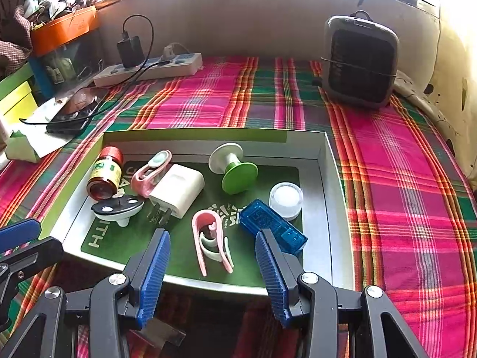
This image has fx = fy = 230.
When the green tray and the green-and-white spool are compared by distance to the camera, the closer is the green-and-white spool.
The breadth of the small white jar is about 29 mm.
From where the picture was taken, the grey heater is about 240 mm away.
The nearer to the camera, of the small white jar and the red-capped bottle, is the small white jar.
